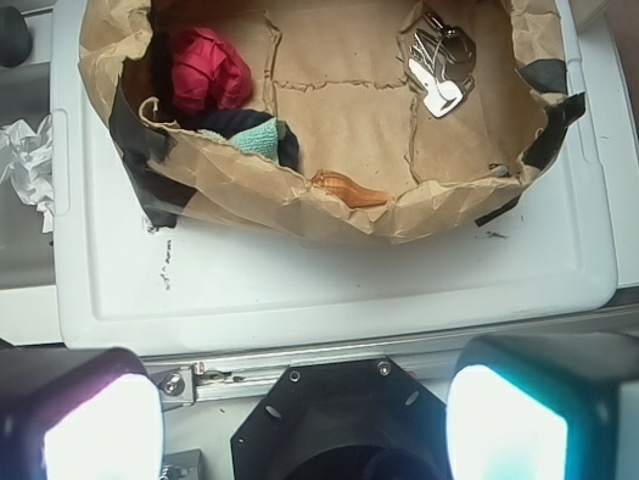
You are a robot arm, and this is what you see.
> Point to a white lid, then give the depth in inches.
column 347, row 288, 11 inches
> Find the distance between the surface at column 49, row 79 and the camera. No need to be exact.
12 inches
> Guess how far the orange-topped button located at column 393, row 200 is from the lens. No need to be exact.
I can't spot any orange-topped button.
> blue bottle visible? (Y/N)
N
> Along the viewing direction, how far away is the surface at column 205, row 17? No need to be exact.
12 inches
